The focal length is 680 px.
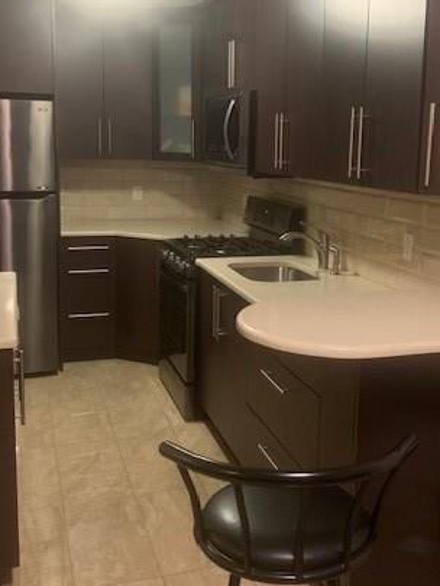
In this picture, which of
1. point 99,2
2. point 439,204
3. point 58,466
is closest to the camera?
point 439,204

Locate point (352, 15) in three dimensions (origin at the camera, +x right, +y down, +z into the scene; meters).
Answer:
(0.47, -0.99, 2.39)

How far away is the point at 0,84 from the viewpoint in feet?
12.9

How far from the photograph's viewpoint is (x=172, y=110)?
4.46 metres

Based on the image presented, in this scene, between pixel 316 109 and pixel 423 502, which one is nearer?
pixel 423 502

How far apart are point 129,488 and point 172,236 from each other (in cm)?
171

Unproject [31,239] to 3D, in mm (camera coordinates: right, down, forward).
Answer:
(-1119, -321, 4122)

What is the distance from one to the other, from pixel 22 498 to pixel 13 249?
1.67 m

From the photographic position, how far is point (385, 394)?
1933 millimetres

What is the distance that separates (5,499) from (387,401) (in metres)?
1.24

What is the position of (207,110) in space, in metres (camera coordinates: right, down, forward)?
(-0.07, -1.07, 3.99)

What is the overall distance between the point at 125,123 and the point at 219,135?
933 mm

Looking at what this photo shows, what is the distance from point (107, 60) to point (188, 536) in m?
2.99

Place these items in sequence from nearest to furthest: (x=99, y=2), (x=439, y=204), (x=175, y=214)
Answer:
(x=439, y=204)
(x=99, y=2)
(x=175, y=214)

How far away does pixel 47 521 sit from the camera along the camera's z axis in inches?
109

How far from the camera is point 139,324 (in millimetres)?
4441

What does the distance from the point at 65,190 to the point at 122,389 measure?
5.00ft

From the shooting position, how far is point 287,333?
68.8 inches

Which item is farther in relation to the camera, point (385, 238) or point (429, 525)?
point (385, 238)

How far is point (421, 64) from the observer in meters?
1.98

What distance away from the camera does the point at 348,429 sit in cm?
197

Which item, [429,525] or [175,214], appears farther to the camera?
[175,214]

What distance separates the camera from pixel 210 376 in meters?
3.42
